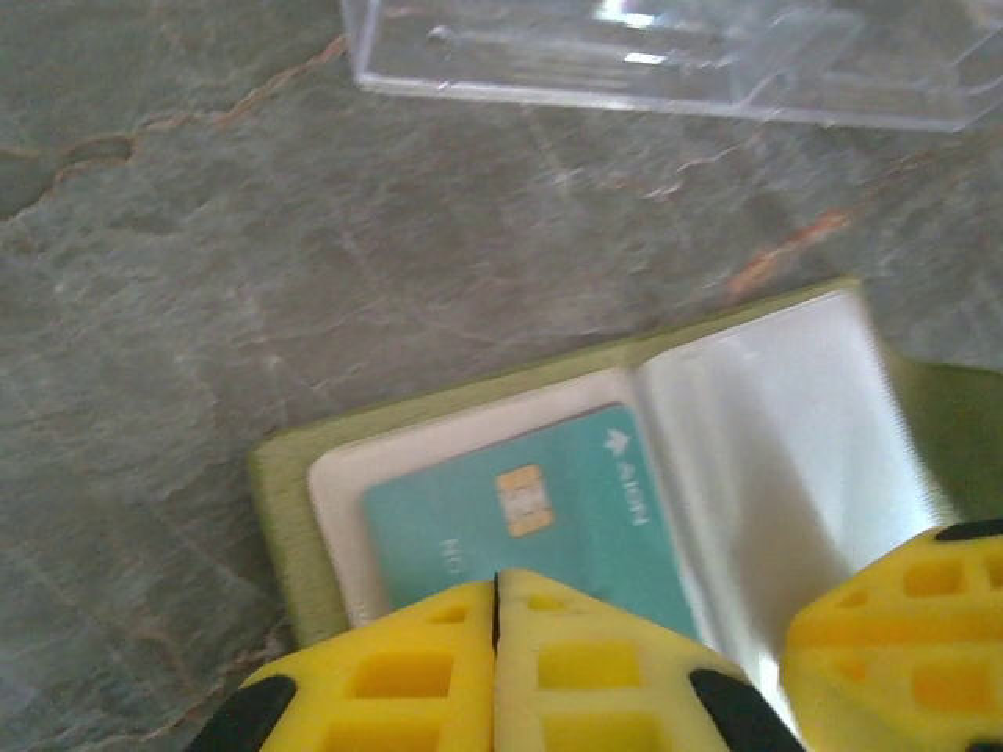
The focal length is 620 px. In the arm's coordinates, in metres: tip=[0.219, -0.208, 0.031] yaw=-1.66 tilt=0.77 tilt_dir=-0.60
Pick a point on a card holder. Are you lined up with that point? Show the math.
Card holder: at (768, 441)
Spot straight below the gripper: (453, 588)
Offset right in the image ≈ 0.069 m
Offset up in the image ≈ 0.027 m
Image right, in the arm's axes = (cos(yaw), sin(yaw)) = (cos(-1.66), sin(-1.66)) = (-0.089, -0.996)
Image up, in the arm's axes = (-sin(yaw), cos(yaw)) = (0.996, -0.089)
Move = offset right × image right + offset up × image up = 0.069 × (-0.089, -0.996) + 0.027 × (0.996, -0.089) = (0.021, -0.071) m
Goal = tip + move = (0.219, -0.208) + (0.021, -0.071) = (0.240, -0.279) m
Length of the move = √(0.021² + (-0.071)²) = 0.074 m
Lined up (within 0.02 m)? 0.074 ≥ 0.02, so no
